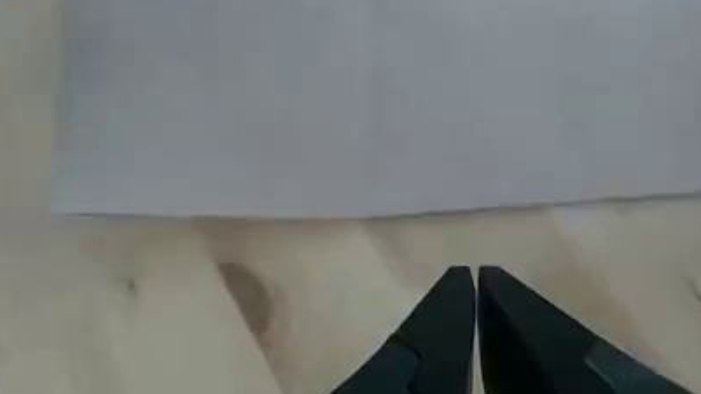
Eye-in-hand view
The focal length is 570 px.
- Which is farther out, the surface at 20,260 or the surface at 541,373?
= surface at 20,260
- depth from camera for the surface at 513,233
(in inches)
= 5.5
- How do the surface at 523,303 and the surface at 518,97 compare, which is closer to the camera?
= surface at 523,303
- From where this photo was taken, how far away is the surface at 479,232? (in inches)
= 5.7
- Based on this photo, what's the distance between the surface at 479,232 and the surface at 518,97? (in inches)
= 1.5
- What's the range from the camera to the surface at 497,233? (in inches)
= 5.6
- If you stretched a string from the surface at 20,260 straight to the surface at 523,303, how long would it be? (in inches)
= 7.1
